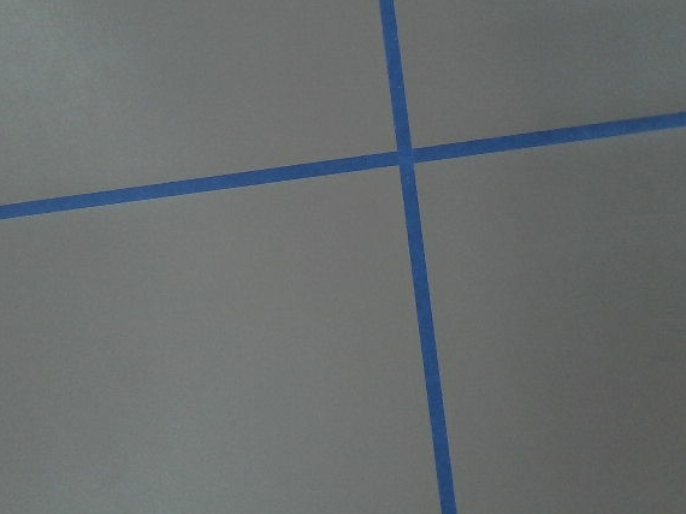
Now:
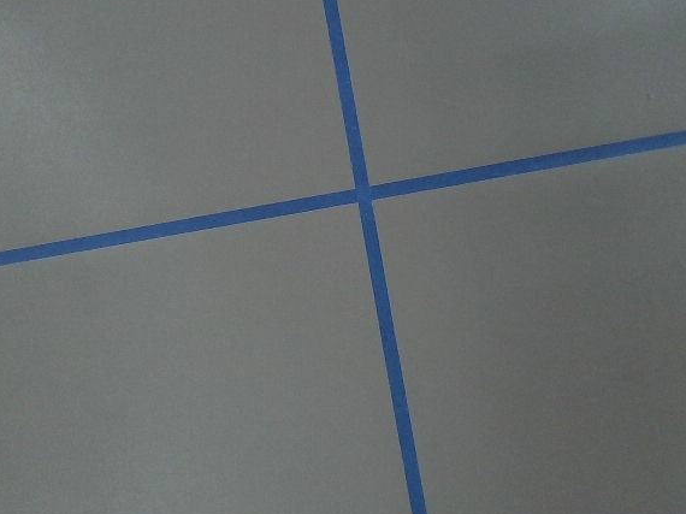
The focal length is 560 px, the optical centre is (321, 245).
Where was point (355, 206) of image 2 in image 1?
[396, 169]
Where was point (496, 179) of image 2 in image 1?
[545, 148]
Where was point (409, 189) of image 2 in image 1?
[453, 154]
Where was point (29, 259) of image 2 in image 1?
[58, 209]
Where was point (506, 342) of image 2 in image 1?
[546, 317]
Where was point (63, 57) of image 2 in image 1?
[100, 3]
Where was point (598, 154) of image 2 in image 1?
[655, 126]
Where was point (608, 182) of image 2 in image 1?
[664, 155]
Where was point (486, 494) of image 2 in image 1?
[517, 472]
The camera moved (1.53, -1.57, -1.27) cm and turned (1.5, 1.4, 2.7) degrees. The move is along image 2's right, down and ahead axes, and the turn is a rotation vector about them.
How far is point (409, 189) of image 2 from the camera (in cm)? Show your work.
Match in image 1: (453, 154)
Lens distortion: small
With the camera's turn undone = (453, 154) rotated by (-1.5, -1.4, -2.7) degrees = (434, 164)
Parallax in x = 434 - 409 = 25 px
Pixels from centre = 434 - 321 = 113 px
Depth = (focal length * move right - pixels from centre * move ahead) / parallax = (560 * 1.53 - 113 * (-1.27)) / 25 = (856.8 - (-143.51)) / 25 = 1000.31 / 25 = 40.0 cm
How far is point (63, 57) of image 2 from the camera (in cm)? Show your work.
Match in image 1: (100, 3)
Lens distortion: small
With the camera's turn undone = (100, 3) rotated by (-1.5, -1.4, -2.7) degrees = (76, 29)
Parallax in y = 29 - 57 = -28 px
Pixels from centre = 29 - 245 = -216 px
Depth = (focal length * move down - pixels from centre * move ahead) / parallax = (560 * (-1.57) - (-216) * (-1.27)) / (-28) = (-879.2 - 274.32) / (-28) = -1153.52 / (-28) = 41.2 cm
